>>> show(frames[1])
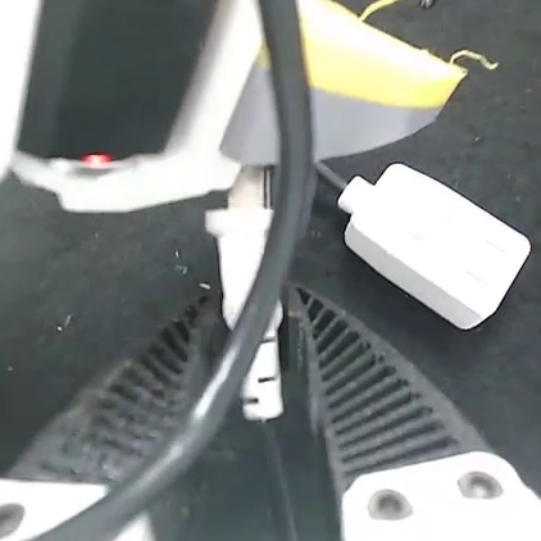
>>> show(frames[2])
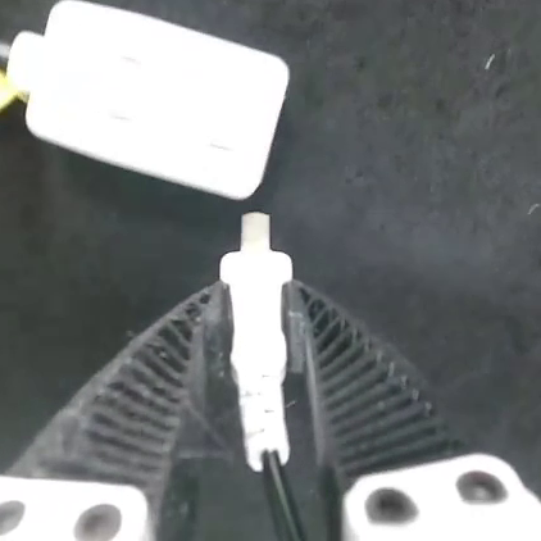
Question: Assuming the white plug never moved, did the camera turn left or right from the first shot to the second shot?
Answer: Right.

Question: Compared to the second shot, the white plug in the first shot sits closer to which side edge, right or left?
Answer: Right.

